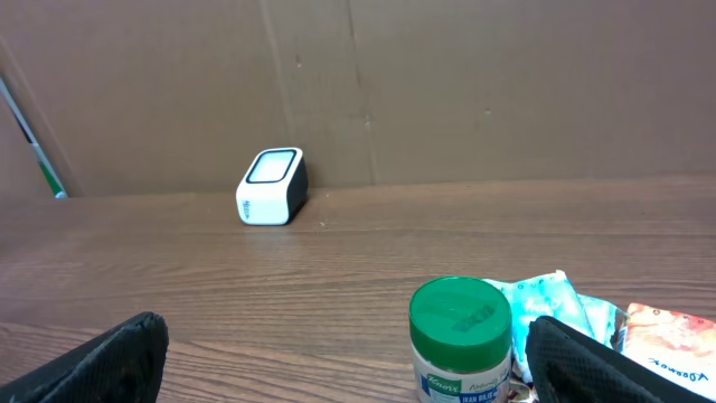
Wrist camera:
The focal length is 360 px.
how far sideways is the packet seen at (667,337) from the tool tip 224mm to the right
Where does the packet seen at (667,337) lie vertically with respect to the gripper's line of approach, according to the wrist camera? 126mm down
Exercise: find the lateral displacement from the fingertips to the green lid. 68mm to the right
